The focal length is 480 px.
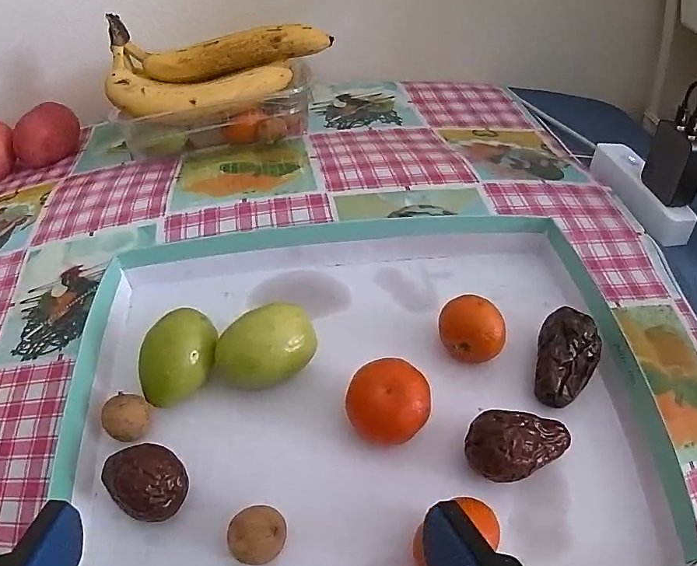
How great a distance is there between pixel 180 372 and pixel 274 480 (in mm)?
69

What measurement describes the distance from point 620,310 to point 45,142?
0.54 m

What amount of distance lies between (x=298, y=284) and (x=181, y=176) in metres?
0.17

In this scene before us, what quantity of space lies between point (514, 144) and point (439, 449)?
0.34 metres

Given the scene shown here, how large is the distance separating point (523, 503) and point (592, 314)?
12.5cm

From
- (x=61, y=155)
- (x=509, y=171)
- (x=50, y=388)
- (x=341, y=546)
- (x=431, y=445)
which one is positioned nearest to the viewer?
(x=341, y=546)

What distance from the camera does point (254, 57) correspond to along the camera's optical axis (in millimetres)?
411

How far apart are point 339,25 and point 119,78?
25.7cm

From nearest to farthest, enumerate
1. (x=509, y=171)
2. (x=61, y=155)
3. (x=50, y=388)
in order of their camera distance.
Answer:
1. (x=50, y=388)
2. (x=509, y=171)
3. (x=61, y=155)

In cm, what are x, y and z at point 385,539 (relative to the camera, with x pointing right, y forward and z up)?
(2.0, 18.4, -10.8)

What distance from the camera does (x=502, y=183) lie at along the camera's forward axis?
1.220ft

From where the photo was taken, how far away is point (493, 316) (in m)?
0.23

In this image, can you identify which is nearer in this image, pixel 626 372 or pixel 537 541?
pixel 537 541

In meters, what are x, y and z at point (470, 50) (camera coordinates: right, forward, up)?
(0.162, 0.534, 0.292)

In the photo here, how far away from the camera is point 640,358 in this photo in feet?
0.86

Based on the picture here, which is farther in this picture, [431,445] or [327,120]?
[327,120]

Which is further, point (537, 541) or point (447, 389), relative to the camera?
point (447, 389)

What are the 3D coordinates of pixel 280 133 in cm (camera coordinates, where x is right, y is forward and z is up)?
(-5.7, 42.1, 13.9)

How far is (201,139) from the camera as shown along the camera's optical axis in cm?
41.4

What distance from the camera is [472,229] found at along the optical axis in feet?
1.01

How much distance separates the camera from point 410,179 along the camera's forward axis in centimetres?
37.0

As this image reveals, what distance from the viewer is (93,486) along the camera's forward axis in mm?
193

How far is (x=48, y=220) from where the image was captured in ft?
1.16
